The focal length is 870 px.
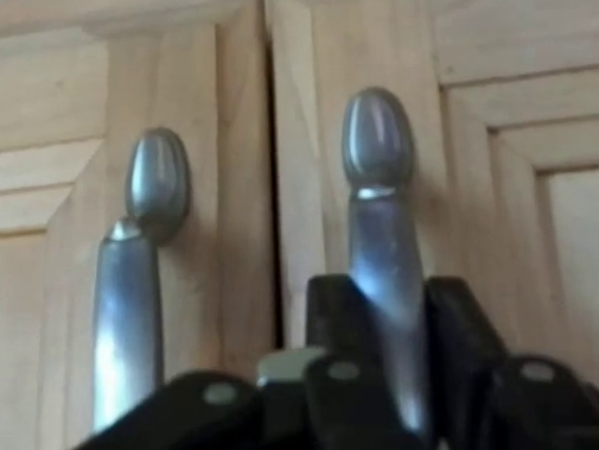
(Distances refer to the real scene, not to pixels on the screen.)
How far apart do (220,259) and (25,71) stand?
0.262 ft

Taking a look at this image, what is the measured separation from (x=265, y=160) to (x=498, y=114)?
5.3cm

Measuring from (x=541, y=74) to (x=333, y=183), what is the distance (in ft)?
0.170

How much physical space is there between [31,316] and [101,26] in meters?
0.080

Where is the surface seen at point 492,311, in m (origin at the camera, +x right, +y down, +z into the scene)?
(0.039, 0.018, 0.181)

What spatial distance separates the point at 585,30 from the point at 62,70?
0.417ft

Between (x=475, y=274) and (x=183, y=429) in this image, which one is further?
(x=475, y=274)

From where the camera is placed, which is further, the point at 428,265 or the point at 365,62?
the point at 365,62

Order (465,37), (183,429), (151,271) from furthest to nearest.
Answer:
(465,37) → (151,271) → (183,429)

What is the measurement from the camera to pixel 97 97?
21.9 centimetres

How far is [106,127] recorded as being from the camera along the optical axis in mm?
216

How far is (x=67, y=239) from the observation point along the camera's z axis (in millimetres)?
211

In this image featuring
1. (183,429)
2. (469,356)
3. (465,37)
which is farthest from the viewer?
(465,37)

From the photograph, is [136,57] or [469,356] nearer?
[469,356]

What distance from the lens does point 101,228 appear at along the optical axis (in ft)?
0.680

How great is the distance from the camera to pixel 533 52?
0.200 m

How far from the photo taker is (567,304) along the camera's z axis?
0.607ft

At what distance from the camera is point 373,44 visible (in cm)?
20.6

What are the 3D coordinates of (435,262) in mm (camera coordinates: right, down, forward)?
(28, 8, 184)

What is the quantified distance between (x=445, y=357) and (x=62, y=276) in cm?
9.9

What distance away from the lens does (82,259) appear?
0.207 metres

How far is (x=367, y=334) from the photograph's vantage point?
0.144m

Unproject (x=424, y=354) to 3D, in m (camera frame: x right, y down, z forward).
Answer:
(0.022, 0.023, 0.158)
